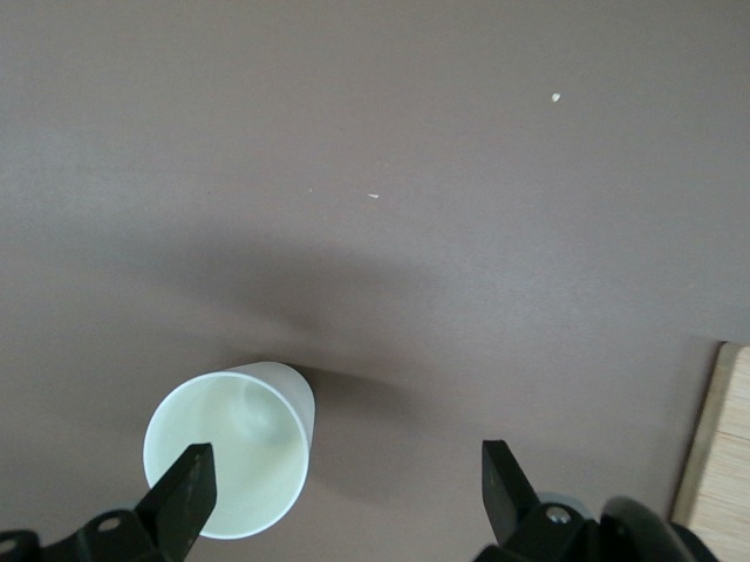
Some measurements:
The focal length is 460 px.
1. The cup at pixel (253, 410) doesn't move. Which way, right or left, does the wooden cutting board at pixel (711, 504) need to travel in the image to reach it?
left
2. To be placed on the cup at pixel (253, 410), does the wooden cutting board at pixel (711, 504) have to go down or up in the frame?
up
